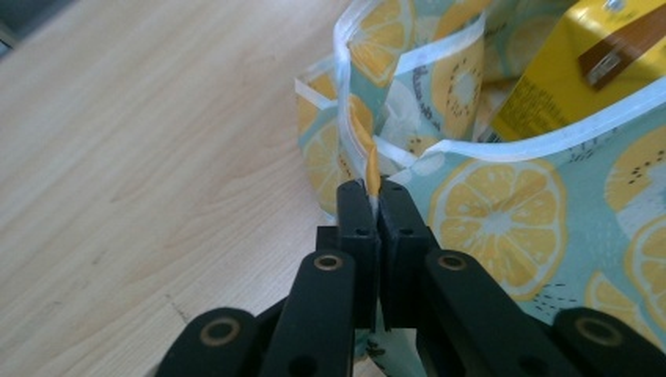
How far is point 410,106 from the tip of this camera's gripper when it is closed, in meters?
0.055

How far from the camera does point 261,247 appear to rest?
21.6 cm

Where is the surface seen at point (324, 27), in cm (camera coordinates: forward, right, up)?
(26.3, -0.7, 12.5)

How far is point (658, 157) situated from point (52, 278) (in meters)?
0.314

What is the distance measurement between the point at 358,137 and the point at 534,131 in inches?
4.60

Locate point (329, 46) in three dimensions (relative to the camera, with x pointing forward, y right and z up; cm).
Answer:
(25.7, -0.3, 10.8)

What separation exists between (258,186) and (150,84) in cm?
12.8

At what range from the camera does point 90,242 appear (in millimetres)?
230

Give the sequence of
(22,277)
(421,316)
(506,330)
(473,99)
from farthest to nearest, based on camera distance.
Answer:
(22,277) → (473,99) → (421,316) → (506,330)

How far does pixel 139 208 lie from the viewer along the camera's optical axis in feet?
0.766

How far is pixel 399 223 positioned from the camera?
80 mm

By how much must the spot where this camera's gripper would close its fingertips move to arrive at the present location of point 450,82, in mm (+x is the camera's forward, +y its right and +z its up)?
(35, 41, 54)

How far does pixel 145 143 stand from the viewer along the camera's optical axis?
0.248 metres

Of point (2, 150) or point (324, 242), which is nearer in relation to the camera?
point (324, 242)

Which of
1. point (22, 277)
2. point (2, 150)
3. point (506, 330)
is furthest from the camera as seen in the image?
point (2, 150)

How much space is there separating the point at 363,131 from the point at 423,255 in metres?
0.048

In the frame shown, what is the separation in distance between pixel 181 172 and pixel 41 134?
0.410 ft

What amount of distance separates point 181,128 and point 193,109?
0.056 feet

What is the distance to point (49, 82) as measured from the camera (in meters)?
0.276

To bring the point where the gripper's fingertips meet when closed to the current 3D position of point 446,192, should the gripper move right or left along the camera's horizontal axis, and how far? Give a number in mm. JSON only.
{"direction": "right", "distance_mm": 26}

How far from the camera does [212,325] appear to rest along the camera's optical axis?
0.057 metres

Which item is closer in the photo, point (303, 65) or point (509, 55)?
point (509, 55)

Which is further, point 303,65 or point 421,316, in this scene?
point 303,65

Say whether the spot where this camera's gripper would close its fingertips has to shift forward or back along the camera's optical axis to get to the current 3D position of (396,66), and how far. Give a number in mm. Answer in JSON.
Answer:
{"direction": "forward", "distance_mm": 21}

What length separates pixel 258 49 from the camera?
0.864ft

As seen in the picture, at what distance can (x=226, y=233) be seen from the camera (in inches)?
8.70

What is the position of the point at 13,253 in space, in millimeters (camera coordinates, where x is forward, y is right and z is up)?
(233, -220, -45)
